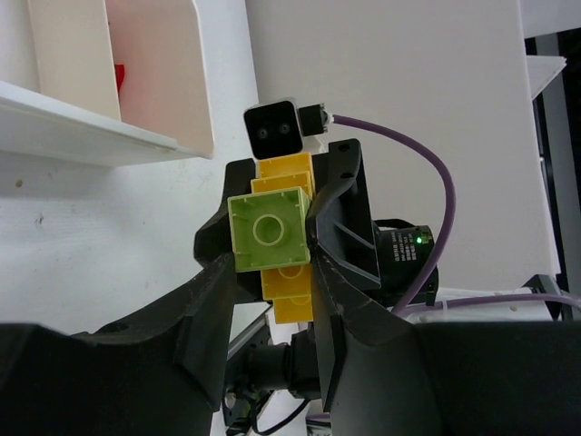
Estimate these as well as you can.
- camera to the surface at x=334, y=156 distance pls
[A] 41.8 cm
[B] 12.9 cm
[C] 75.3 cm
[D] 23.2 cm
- D
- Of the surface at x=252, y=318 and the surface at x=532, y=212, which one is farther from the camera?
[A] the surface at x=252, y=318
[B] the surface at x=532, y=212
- B
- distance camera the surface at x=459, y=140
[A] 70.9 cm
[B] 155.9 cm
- A
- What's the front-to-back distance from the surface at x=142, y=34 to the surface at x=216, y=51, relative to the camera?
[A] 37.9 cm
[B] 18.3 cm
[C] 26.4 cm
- C
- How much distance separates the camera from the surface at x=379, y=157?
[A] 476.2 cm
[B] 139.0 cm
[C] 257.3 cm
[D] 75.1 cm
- D
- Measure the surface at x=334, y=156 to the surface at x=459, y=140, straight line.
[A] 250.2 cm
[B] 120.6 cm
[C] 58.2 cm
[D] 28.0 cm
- C
